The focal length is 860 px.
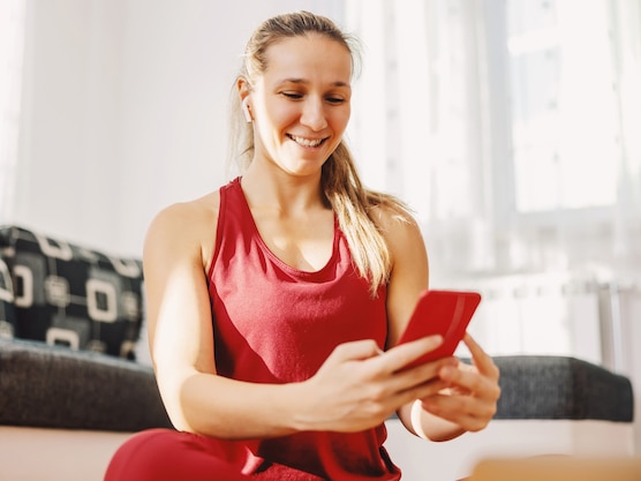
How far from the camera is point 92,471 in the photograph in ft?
6.99

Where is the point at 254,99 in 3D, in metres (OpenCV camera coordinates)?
(-0.10, -0.21, 1.25)

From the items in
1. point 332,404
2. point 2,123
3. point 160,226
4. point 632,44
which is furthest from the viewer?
point 2,123

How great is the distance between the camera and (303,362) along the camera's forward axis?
1057mm

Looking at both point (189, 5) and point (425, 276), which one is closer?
point (425, 276)

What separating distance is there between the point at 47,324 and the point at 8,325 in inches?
6.9

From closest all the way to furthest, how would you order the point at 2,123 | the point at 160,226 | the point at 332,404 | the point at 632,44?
the point at 332,404 → the point at 160,226 → the point at 632,44 → the point at 2,123

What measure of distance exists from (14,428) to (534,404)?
1210mm

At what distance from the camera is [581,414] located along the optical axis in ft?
6.73

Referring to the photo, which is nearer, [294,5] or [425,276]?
[425,276]

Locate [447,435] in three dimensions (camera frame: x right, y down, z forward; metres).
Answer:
(0.15, 0.23, 1.01)

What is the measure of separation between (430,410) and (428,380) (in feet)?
0.26

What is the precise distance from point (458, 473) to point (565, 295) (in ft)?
3.07

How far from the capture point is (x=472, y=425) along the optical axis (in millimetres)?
932

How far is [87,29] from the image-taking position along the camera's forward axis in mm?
3978

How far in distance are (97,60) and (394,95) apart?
1.56 metres

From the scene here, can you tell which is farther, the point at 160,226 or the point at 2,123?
the point at 2,123

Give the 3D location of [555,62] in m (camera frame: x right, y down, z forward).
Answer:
(0.80, -0.61, 2.95)

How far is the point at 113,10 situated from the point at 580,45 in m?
2.26

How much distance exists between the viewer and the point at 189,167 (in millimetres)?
3834

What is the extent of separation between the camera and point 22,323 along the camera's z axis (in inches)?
106

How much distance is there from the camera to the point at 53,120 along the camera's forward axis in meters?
3.71

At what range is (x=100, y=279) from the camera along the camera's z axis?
296 centimetres
